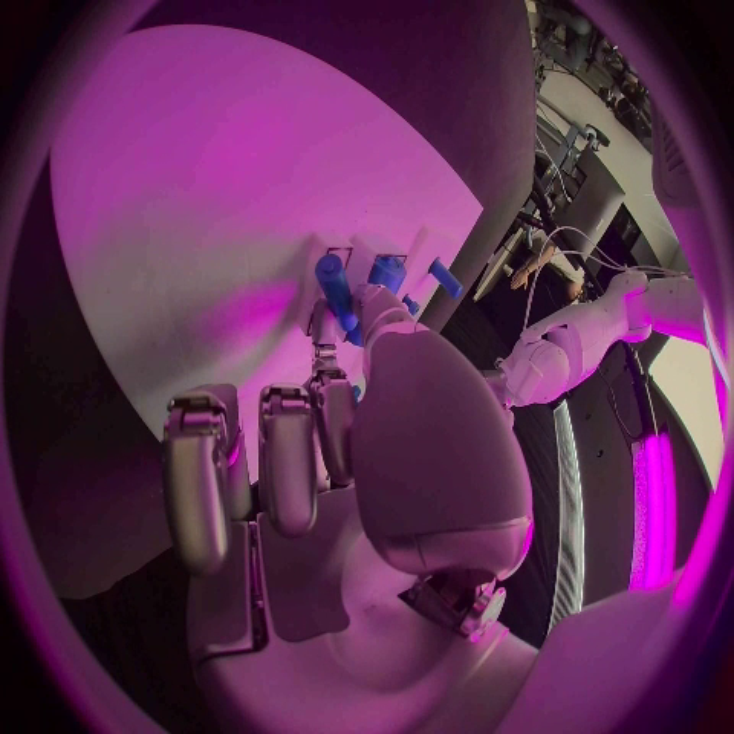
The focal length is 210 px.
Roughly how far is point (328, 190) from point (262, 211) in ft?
0.114

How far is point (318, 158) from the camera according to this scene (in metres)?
0.074

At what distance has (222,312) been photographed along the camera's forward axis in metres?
0.091

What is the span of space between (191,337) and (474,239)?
0.413 meters

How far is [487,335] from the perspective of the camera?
2.078 metres

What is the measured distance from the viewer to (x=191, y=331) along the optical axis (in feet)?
0.269

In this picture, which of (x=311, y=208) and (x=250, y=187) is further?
(x=311, y=208)

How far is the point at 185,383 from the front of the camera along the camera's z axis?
95 millimetres

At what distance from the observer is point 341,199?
98 mm

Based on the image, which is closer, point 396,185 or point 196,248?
point 196,248

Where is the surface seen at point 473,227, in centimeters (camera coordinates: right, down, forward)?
(17.8, -17.7, 27.1)

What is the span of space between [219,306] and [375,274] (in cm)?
9.3

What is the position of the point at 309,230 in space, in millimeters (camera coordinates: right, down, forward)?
(-27, -58, 98)

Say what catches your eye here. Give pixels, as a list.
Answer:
- small blue peg (331, 292)

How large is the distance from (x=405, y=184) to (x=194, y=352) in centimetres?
15.7

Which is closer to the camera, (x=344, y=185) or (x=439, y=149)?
(x=344, y=185)

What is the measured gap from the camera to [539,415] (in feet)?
6.301

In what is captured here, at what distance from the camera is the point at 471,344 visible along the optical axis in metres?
1.932
